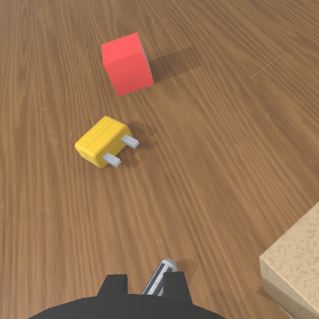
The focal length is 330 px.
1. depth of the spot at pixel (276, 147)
241 millimetres
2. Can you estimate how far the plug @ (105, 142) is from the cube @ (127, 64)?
87 millimetres
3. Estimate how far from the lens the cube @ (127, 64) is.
312 millimetres
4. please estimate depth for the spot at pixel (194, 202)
231 millimetres
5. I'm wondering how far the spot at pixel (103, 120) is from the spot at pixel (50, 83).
139 millimetres
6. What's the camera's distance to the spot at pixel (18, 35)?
505 millimetres
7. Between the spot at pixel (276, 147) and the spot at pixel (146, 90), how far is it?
147 millimetres
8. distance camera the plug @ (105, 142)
270 millimetres
